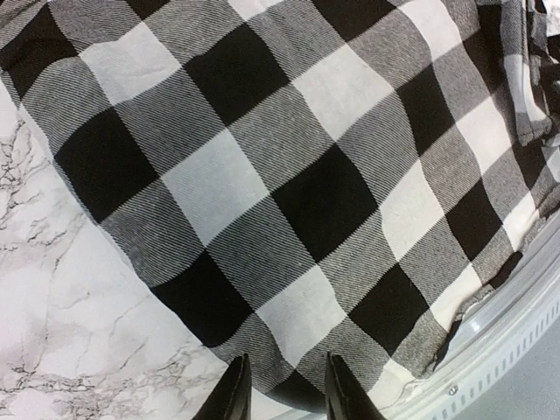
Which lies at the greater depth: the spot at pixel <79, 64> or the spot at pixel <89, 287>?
The more distant is the spot at pixel <89, 287>.
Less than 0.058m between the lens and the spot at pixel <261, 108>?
no
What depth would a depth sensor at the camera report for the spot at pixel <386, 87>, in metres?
Somewhere near 0.140m.
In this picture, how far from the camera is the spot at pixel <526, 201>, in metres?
Somewhere near 0.172m.
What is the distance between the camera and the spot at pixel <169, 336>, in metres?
The spot at pixel <169, 336> sits about 0.141m away.
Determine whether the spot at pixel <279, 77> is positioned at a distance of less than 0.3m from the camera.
yes
